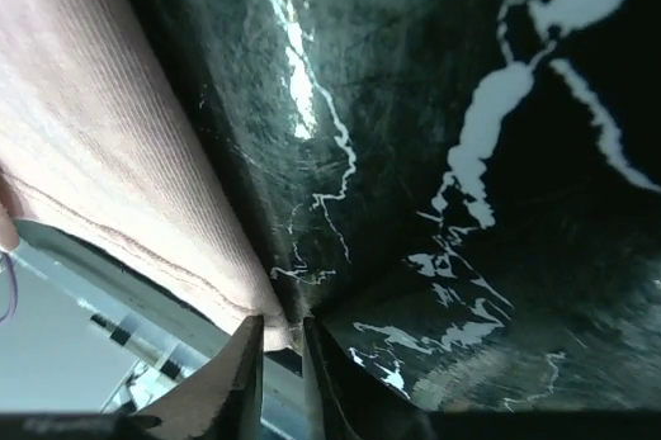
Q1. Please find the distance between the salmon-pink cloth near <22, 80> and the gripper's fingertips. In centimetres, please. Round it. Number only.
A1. 9

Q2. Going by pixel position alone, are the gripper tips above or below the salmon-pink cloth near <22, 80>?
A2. below

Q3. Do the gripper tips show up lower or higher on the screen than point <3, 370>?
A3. higher

